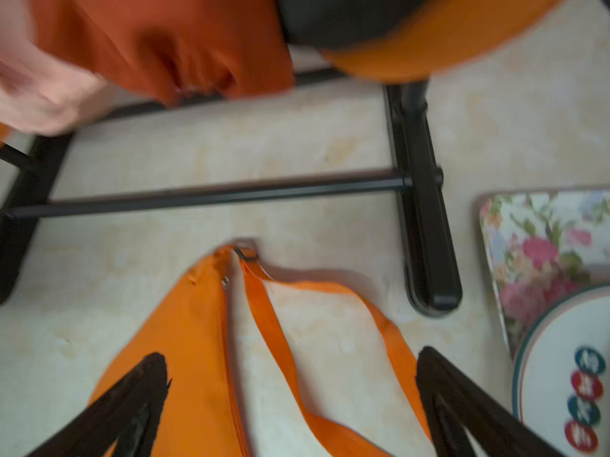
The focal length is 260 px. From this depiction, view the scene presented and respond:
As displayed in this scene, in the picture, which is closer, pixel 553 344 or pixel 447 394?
pixel 447 394

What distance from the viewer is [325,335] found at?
245mm

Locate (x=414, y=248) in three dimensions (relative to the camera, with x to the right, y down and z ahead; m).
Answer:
(0.100, 0.017, 0.243)

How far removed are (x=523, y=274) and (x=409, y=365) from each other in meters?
0.12

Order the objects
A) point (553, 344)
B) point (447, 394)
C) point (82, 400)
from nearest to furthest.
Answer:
point (447, 394) < point (553, 344) < point (82, 400)

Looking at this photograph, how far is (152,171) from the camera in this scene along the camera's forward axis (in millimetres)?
348

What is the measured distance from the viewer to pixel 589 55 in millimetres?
291

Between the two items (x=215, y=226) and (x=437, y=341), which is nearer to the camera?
(x=437, y=341)

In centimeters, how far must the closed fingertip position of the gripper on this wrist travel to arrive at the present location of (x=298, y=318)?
16.1

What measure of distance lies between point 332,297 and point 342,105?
224mm

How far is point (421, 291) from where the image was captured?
0.756ft

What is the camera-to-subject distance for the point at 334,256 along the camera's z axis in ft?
0.88

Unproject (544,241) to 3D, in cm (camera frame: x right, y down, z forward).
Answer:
(21.3, 1.0, 24.0)

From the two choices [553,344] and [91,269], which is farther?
[91,269]

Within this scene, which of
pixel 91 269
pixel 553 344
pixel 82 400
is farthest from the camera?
pixel 91 269

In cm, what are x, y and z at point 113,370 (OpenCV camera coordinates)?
(-20.5, 14.1, 26.7)

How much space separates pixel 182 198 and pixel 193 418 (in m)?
0.22

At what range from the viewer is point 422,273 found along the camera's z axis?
0.23 metres

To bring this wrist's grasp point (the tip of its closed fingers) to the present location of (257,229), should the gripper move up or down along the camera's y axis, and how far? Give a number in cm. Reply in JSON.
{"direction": "up", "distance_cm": 4.7}

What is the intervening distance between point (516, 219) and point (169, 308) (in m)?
0.35

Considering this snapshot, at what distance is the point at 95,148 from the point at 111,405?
45.2 centimetres

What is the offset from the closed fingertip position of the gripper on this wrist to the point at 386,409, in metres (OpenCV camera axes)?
(0.067, 0.092, 0.125)

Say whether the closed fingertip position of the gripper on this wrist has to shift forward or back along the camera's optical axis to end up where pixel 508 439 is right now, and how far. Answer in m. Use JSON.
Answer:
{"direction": "back", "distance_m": 0.029}

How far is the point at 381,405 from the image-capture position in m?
0.22

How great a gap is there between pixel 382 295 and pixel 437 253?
6.1 centimetres

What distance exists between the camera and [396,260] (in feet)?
0.84

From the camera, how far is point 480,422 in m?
0.07
